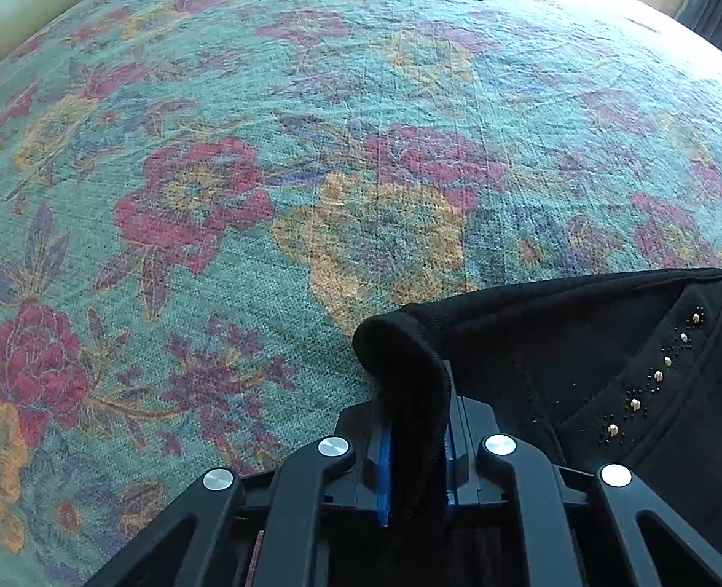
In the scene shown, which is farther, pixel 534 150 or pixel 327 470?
pixel 534 150

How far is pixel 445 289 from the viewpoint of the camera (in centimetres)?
13.3

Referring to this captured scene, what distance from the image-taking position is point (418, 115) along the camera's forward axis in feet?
0.601

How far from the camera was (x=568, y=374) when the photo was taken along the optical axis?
112 millimetres

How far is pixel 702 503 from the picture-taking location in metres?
0.086

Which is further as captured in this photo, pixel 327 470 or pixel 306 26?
pixel 306 26

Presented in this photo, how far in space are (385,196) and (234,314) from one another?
7.7 cm

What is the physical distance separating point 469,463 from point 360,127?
0.158m

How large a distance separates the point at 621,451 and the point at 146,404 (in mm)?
160

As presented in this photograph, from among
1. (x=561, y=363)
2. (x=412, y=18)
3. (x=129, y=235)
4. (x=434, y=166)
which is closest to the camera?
(x=561, y=363)

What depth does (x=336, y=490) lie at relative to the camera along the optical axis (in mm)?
67

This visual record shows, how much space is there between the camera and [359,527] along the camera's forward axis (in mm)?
63

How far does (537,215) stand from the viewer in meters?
0.155

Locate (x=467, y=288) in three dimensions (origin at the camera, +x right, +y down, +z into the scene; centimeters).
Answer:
(3.9, -0.2, 13.3)

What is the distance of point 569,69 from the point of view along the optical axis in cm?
24.7

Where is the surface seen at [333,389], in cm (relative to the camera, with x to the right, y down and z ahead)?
(-0.9, 2.9, 11.4)

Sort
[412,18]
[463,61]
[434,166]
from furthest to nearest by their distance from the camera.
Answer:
[412,18] > [463,61] > [434,166]

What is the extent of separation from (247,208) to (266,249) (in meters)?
0.023

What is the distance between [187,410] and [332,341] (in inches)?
2.10

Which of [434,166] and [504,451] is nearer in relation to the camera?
[504,451]

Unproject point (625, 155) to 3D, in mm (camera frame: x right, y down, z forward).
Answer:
(169, -90, 190)

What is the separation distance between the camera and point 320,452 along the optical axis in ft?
0.242

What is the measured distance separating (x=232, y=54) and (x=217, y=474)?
0.253 meters
